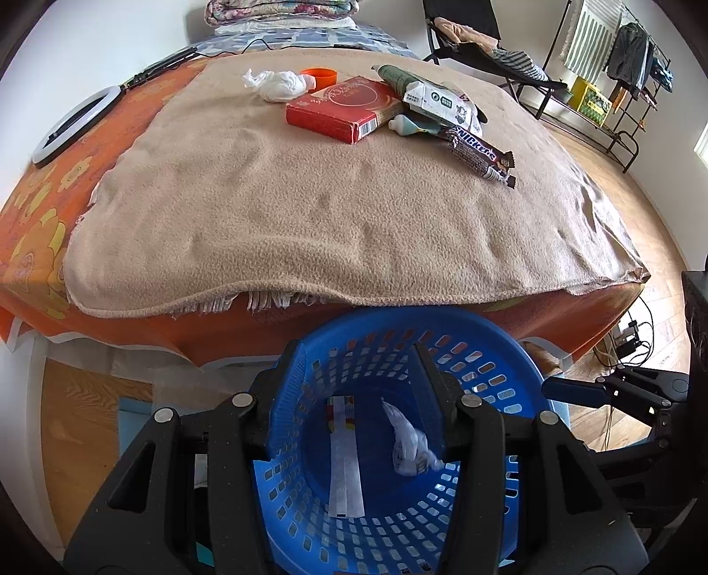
- What's the depth to pixel 359,308? Use cm. Return JSON.
- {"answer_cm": 19.1}
- How distant is pixel 186,240 from pixel 307,364? Use cm. Return JSON.
- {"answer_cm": 12.1}
- Can you estimate how far pixel 398,288 is from pixel 359,308? Use cm. Return JSON.
- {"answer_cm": 5.0}
